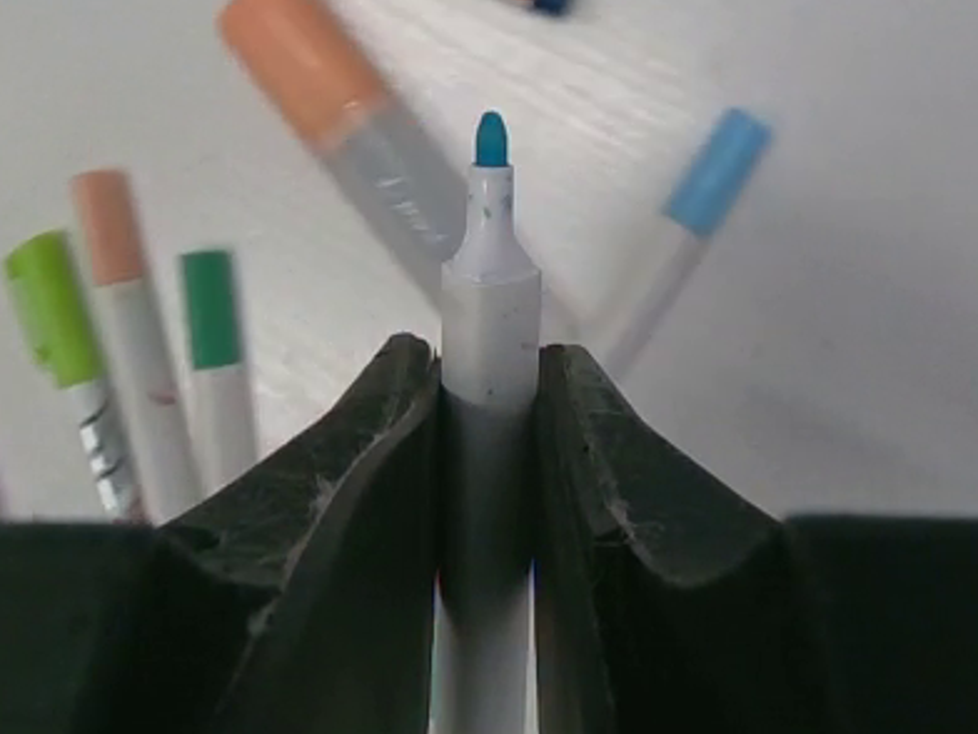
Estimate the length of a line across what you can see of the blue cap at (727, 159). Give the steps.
Actual span ≈ 3.0 cm
Edge pixels: (685, 225), (754, 118)
Span in pixels = √((754 - 685)² + (225 - 118)²) = 127 px
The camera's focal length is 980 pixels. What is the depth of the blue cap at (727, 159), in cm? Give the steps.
Depth = focal length · actual span / span in pixels = 980 · 3.0 / 127 = 23.1 cm
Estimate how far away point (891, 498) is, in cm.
23.3
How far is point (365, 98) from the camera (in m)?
0.236
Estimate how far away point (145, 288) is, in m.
0.261
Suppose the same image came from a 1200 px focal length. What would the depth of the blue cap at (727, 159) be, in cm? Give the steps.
Depth = focal length · actual span / span in pixels = 1200 · 3.0 / 127 = 28.3 cm
